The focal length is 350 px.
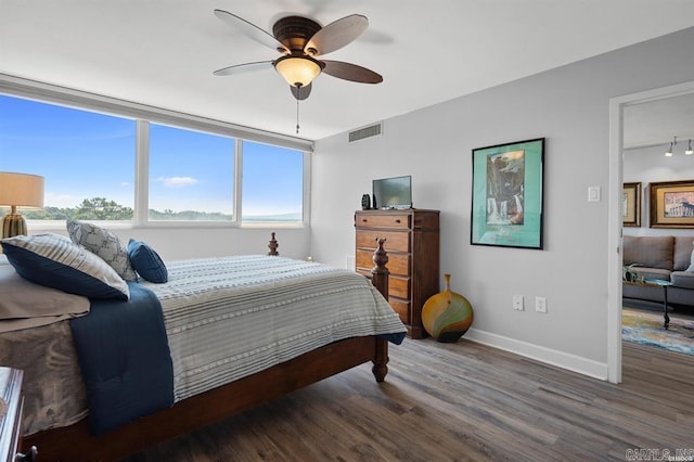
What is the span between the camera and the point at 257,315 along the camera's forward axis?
1.81m

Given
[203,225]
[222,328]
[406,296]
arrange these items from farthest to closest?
1. [203,225]
2. [406,296]
3. [222,328]

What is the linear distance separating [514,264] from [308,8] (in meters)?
2.61

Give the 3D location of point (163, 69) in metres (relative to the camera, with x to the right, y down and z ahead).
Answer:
(-1.56, -1.37, 2.93)

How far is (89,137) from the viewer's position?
368cm

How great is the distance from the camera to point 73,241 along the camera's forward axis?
6.28 feet

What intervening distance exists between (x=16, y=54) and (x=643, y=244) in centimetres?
736

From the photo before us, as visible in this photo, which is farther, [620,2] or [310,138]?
[310,138]

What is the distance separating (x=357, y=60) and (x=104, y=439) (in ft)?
9.11

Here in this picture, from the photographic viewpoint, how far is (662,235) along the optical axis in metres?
5.09

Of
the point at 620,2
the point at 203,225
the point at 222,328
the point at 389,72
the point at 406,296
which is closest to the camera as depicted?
the point at 222,328

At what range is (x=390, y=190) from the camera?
3908 millimetres

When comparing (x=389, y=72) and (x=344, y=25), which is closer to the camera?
(x=344, y=25)

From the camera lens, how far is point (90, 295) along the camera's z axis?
1415 mm

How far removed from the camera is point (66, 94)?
11.0 feet

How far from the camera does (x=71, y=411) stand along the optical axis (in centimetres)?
129

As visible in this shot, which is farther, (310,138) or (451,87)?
(310,138)

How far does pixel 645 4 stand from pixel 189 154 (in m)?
4.44

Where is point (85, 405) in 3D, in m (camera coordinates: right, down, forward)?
(-1.00, 0.66, 1.32)

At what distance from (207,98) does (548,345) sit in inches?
156

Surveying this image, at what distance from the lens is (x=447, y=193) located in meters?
3.64

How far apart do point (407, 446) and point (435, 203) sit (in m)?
2.51

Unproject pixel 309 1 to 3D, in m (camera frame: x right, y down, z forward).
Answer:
(-0.22, -1.35, 2.03)
